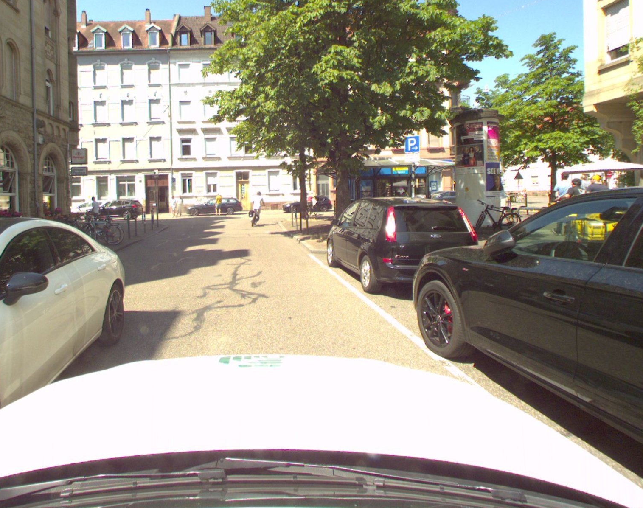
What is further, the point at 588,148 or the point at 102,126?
the point at 102,126

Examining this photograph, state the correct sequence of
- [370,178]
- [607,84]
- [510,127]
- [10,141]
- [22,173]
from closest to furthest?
[10,141] → [22,173] → [607,84] → [370,178] → [510,127]

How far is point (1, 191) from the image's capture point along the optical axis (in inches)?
547

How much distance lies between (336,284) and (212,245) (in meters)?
6.76

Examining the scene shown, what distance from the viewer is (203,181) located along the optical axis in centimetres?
3763

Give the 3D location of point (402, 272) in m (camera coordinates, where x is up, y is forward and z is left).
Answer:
(-0.25, 6.64, -1.14)

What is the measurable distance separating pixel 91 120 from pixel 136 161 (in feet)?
18.7

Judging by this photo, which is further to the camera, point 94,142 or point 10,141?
point 94,142

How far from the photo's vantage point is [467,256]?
157 inches

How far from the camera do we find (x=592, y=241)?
9.35 feet

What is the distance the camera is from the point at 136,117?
116 feet

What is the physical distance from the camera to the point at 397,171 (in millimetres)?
21387

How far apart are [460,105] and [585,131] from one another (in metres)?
16.3

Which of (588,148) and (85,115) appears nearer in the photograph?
(588,148)

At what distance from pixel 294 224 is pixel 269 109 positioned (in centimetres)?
1068

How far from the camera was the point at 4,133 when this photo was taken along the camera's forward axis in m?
12.7

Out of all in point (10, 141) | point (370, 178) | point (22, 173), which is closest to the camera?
point (10, 141)

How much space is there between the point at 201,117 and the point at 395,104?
29525mm

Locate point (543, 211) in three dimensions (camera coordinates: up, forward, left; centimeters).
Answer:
(33, 341, -160)

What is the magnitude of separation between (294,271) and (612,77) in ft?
44.7

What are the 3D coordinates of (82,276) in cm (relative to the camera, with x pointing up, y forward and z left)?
(-22, 340, 214)

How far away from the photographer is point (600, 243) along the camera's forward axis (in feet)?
9.18

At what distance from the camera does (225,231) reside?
18732 mm
